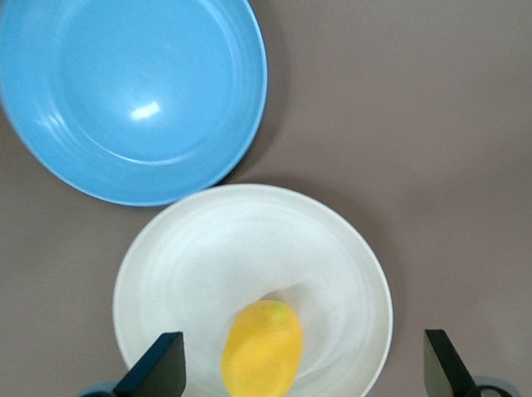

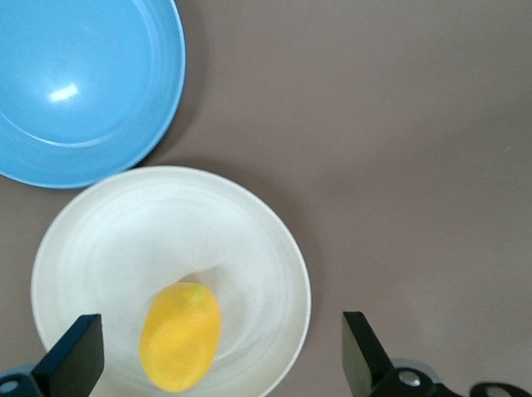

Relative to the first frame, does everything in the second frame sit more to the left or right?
Left.
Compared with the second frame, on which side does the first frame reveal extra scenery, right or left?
Left.
